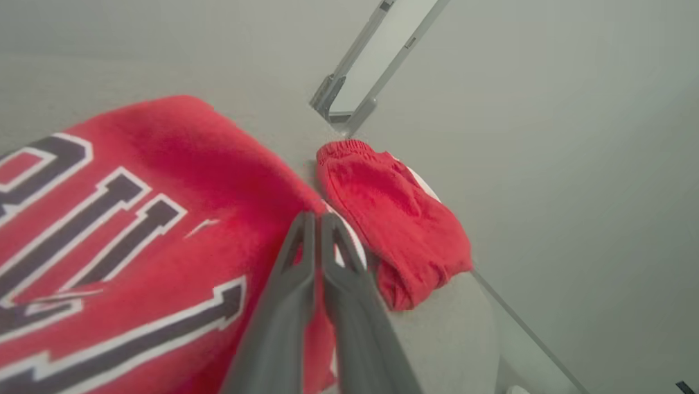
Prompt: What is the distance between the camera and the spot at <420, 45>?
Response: 102.4cm

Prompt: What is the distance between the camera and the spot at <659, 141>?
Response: 82.3cm

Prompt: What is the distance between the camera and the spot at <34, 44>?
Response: 46.2cm

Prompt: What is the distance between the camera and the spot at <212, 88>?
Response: 36.3cm

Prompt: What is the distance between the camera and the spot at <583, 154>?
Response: 90.1cm

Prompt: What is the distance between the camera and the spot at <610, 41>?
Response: 81.5cm

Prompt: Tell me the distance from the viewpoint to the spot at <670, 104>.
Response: 79.5cm

